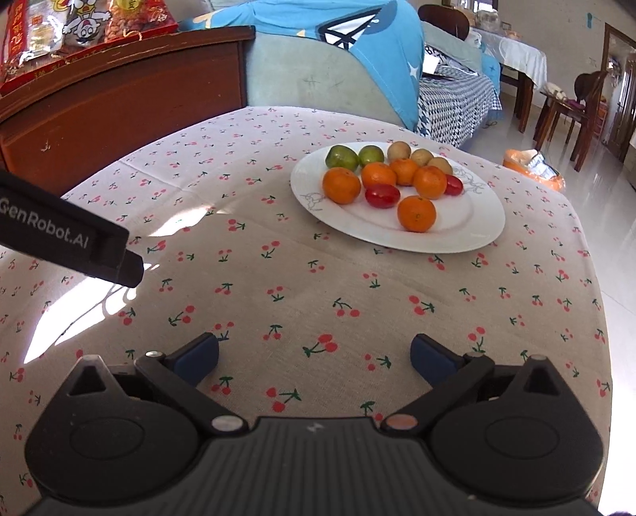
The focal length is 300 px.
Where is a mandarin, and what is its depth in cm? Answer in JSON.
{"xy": [341, 185], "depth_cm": 23.1}
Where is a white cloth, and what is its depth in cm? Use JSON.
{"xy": [520, 56], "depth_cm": 137.0}
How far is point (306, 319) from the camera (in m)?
0.17
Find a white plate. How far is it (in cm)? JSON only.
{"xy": [471, 219], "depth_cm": 22.9}
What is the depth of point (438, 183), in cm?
24.0
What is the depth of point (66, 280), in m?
0.18
